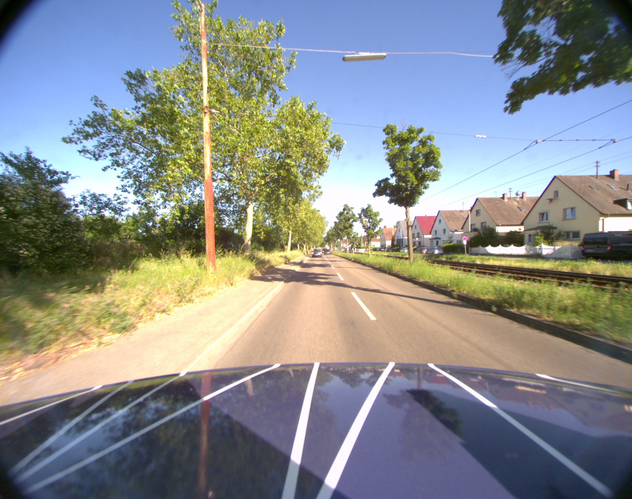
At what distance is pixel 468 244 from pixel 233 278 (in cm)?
4423

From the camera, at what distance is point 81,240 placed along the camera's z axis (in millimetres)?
9623

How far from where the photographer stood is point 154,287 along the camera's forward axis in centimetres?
545

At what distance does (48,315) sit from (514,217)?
171 feet

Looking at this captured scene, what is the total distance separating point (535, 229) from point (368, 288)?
114 ft

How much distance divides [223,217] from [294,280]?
1105cm

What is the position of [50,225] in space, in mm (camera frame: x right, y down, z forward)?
(-9907, -994, 8241)

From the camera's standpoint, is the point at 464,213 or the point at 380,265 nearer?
the point at 380,265

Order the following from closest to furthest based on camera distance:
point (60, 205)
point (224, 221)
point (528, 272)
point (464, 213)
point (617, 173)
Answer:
1. point (60, 205)
2. point (528, 272)
3. point (224, 221)
4. point (617, 173)
5. point (464, 213)

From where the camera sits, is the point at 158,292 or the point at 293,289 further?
the point at 293,289

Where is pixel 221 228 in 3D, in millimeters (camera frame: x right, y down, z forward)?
(-8102, -1955, 18686)

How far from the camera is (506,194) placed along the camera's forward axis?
136ft

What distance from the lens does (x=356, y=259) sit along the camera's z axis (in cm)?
2418

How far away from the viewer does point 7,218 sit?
301 inches

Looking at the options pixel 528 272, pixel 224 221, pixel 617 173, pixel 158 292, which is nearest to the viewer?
pixel 158 292

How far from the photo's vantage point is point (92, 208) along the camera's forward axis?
1133 cm

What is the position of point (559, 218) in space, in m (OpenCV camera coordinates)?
(30.73, -4.17, 28.09)

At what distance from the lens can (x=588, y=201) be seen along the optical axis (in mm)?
25075

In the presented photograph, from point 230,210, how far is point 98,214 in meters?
8.41

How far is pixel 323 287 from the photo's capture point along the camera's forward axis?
9322mm

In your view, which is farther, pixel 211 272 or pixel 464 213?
pixel 464 213

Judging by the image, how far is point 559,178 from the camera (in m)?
28.0

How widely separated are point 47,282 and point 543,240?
38.9m
